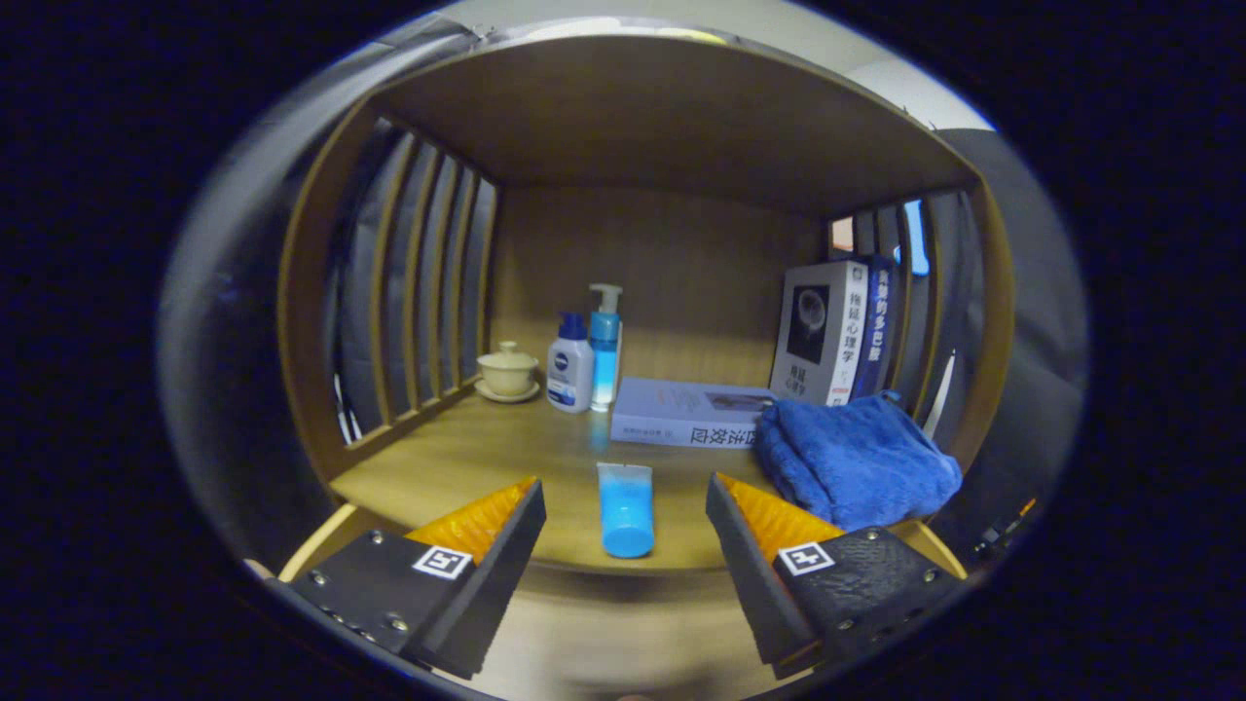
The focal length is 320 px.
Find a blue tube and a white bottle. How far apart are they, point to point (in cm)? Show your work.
Blue tube: pixel (625, 510), depth ~ 17.3 cm
White bottle: pixel (569, 364), depth ~ 38.8 cm
Gap in the image plane ~ 12.3 cm
Depth gap = 38.8 - 17.3 = 21.5 cm
Straight-line distance = sqrt(gap in the image plane**2 + depth gap**2) = sqrt(12.3**2 + 21.5**2) = 24.8 cm
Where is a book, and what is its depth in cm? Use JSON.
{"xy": [687, 413], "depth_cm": 35.1}
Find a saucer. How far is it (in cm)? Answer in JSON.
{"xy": [508, 395], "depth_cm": 40.6}
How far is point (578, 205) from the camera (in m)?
0.43
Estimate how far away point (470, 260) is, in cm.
39.5
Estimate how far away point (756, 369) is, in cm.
48.5
